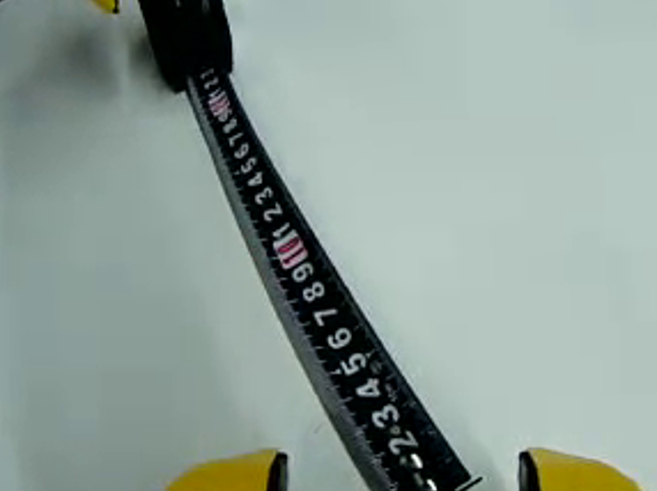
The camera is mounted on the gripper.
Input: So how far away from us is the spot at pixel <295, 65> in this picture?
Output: Roughly 25.9 cm
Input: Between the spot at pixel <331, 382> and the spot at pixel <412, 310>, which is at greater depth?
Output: The spot at pixel <412, 310>
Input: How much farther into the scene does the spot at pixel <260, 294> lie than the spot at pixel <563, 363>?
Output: Roughly 3.1 cm
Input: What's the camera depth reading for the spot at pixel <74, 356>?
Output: Roughly 17.9 cm
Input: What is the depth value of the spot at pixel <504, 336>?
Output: Roughly 16.3 cm
